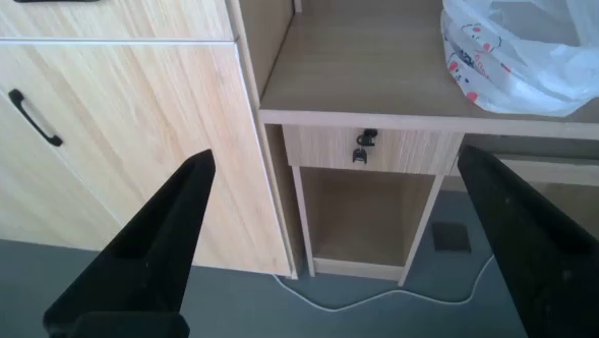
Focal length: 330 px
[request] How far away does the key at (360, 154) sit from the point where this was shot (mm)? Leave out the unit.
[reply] 546
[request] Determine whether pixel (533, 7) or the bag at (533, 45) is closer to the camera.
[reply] bag at (533, 45)
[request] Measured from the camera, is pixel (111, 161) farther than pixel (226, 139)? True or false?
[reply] true
